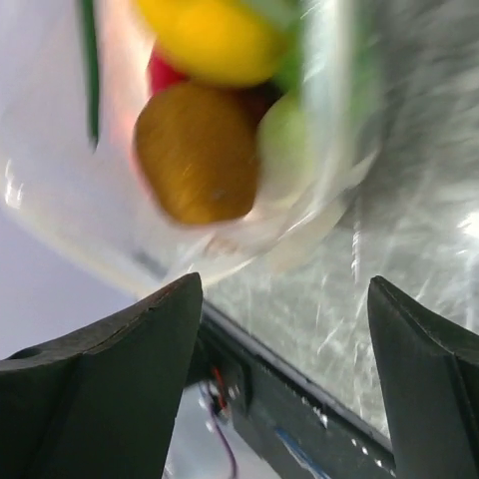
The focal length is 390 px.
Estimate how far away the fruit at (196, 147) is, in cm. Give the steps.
True span ≈ 6.3 cm
Edge pixels: (185, 83), (209, 223)
Span in pixels = sqrt((209 - 185)^2 + (223 - 83)^2) = 142 px
Distance from the camera = focal length * true span / span in pixels = 390 * 6.3 / 142 = 17.3 cm
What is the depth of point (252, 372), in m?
0.41
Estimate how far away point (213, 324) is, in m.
0.47
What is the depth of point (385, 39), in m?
0.21
